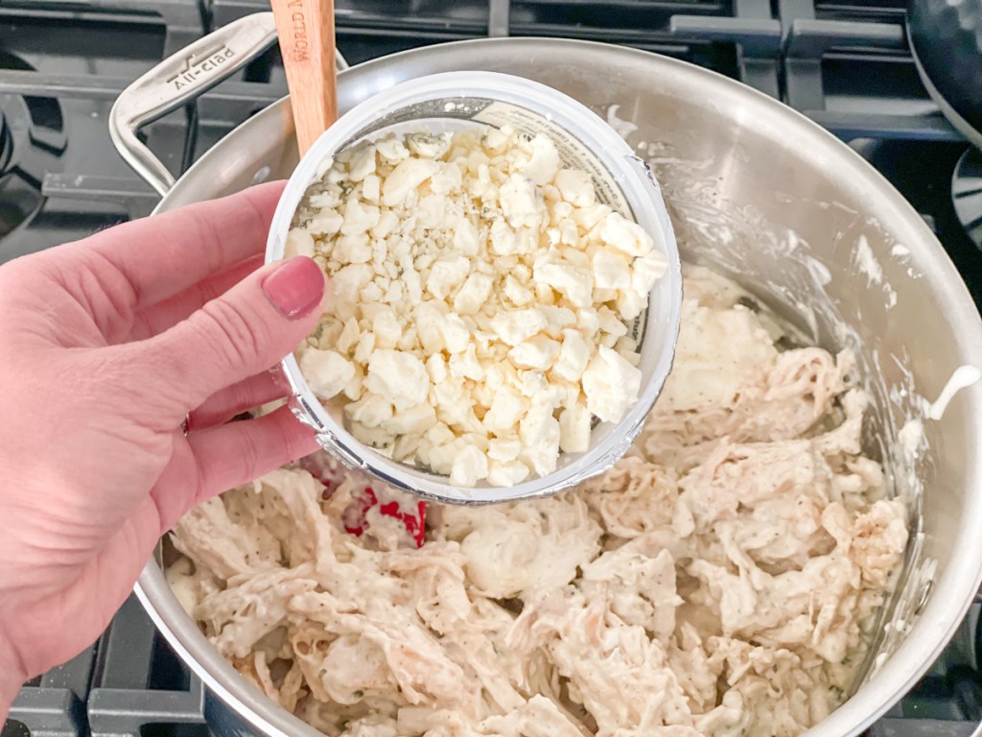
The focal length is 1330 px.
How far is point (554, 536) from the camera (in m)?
0.435
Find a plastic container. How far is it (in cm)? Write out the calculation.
Location: (575, 152)
Edges: (481, 72), (528, 496)
Apparent size = √((528 − 481)² + (496 − 72)²) = 427 px
Real size ≈ 12.4 cm
Distance = focal length × real size ÷ apparent size = 1330 × 12.4 ÷ 427 = 38.6 cm
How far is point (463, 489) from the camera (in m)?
0.370
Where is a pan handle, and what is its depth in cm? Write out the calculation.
Location: (184, 87)
Edges: (117, 149), (270, 12)
Apparent size = √((270 − 117)² + (149 − 12)²) = 205 px
Real size ≈ 6.5 cm
Distance = focal length × real size ÷ apparent size = 1330 × 6.5 ÷ 205 = 42.2 cm
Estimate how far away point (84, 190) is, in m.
0.459
